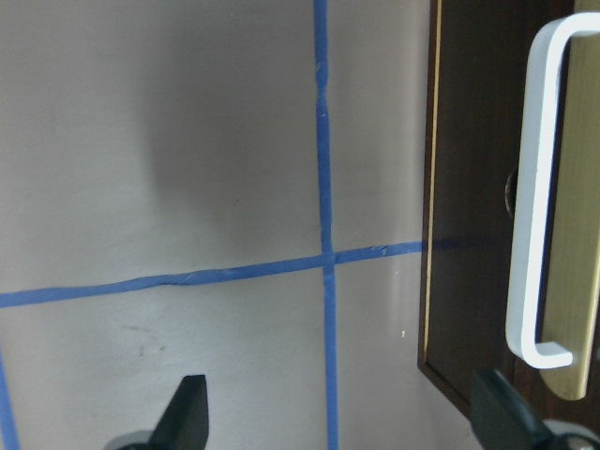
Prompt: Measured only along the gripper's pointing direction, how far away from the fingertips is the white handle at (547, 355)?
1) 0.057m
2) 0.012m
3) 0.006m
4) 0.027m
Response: 1)

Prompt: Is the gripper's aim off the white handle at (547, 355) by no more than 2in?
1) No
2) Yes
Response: 1)

